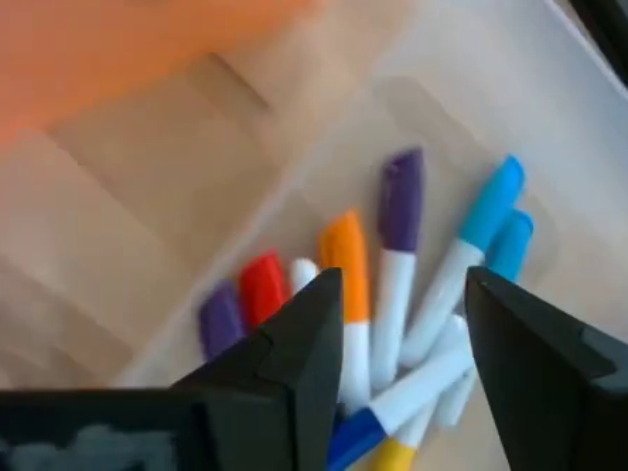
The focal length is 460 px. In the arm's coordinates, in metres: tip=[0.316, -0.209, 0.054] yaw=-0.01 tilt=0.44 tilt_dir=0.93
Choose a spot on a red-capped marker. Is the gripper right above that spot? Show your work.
Red-capped marker: pixel (263, 286)
Spot straight below the gripper: (360, 267)
Gap right in the image ~ -0.033 m
Gap up in the image ~ -0.006 m
Image right, in the arm's axes = (cos(yaw), sin(yaw)) = (cos(-0.01), sin(-0.01)) = (1.000, -0.010)
Image up, in the arm's axes = (-sin(yaw), cos(yaw)) = (0.010, 1.000)
Move = gap right * image right + gap up * image up = -0.033 * (1.000, -0.010) + (-0.006) * (0.010, 1.000) = (-0.033, -0.006) m
New position = tip + move = (0.316, -0.209) + (-0.033, -0.006) = (0.283, -0.215) m
Distance to move = sqrt((-0.033)**2 + (-0.006)**2) = 0.034 m
Lined up (within 0.02 m)? 0.034 >= 0.02, so no
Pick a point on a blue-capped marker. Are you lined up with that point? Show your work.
Blue-capped marker: pixel (499, 194)
Spot straight below the gripper: (360, 267)
Gap right in the image ~ 0.056 m
Gap up in the image ~ 0.026 m
Image right, in the arm's axes = (cos(yaw), sin(yaw)) = (cos(-0.01), sin(-0.01)) = (1.000, -0.010)
Image up, in the arm's axes = (-sin(yaw), cos(yaw)) = (0.010, 1.000)
Move = gap right * image right + gap up * image up = 0.056 * (1.000, -0.010) + 0.026 * (0.010, 1.000) = (0.056, 0.025) m
New position = tip + move = (0.316, -0.209) + (0.056, 0.025) = (0.372, -0.184) m
Distance to move = sqrt(0.056**2 + 0.025**2) = 0.061 m
Lined up (within 0.02 m)? 0.061 >= 0.02, so no
